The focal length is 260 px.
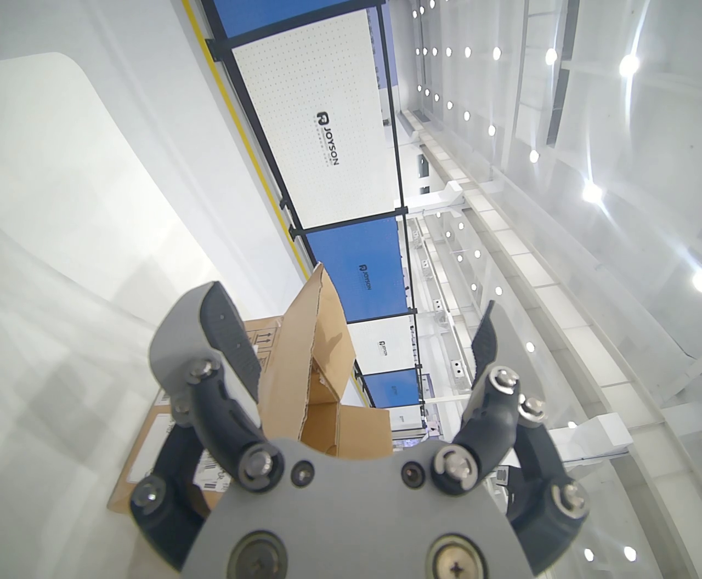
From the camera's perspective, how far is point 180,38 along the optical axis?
4.452 feet

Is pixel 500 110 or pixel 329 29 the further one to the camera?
pixel 500 110

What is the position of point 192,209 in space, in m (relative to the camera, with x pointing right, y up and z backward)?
(-0.859, 0.420, -1.335)

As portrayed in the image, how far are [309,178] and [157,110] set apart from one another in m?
1.30

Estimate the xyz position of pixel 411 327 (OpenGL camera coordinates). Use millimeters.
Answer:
(757, -520, -3644)

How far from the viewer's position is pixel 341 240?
2.80 metres

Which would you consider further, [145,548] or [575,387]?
[575,387]

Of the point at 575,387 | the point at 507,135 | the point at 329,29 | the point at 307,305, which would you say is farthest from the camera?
the point at 507,135

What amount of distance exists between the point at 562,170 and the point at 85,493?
630.8cm

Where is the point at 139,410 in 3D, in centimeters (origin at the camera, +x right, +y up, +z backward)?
(-26.9, -14.9, -30.7)

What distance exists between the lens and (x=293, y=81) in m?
1.83

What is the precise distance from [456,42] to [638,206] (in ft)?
19.92

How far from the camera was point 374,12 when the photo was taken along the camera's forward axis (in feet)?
5.31

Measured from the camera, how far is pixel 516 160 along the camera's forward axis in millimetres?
5599

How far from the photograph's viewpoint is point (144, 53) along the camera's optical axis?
43.42 inches

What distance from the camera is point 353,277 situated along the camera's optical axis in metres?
3.13

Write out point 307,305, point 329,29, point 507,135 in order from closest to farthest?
point 307,305
point 329,29
point 507,135

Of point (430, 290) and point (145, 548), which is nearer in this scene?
point (145, 548)

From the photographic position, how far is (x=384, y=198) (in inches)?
96.78

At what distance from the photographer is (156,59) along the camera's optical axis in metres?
1.18

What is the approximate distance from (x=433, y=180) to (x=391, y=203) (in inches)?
228.12

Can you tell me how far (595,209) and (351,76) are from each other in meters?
4.61

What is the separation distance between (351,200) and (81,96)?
231.3 centimetres
